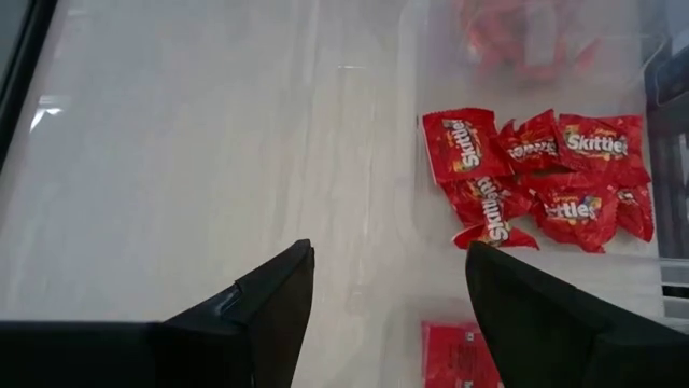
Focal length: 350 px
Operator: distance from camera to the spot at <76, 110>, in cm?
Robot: approx. 42.4 cm
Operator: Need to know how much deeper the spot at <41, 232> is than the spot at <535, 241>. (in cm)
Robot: approx. 6.8 cm
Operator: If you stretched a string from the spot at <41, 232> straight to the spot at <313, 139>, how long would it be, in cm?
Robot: approx. 32.9 cm
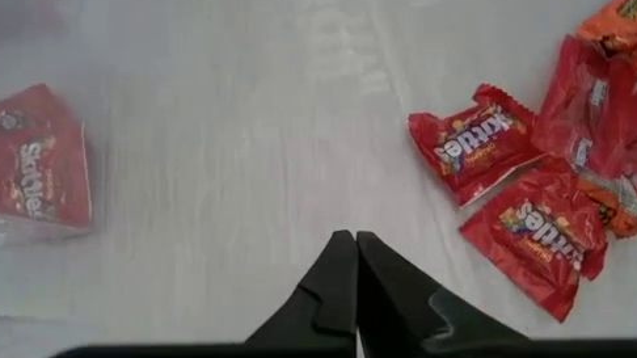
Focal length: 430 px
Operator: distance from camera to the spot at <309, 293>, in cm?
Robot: approx. 7.2 cm
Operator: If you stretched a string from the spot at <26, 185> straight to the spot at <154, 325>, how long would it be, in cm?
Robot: approx. 13.1 cm
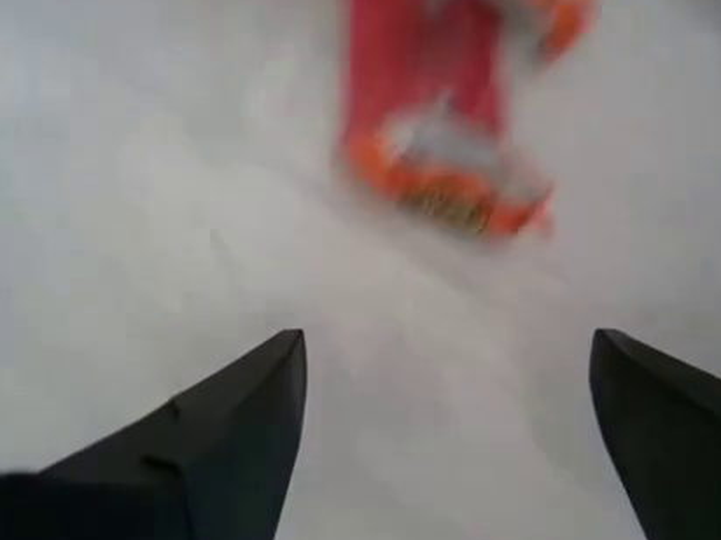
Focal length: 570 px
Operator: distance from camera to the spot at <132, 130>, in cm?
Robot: approx. 19.6 cm
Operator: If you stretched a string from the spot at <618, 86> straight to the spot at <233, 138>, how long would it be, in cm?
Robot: approx. 15.4 cm
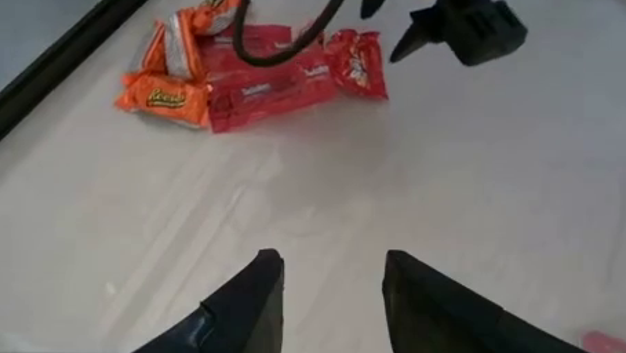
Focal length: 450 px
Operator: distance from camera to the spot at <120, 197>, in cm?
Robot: approx. 34.2 cm
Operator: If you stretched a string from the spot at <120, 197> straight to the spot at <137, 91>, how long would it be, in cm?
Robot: approx. 9.3 cm
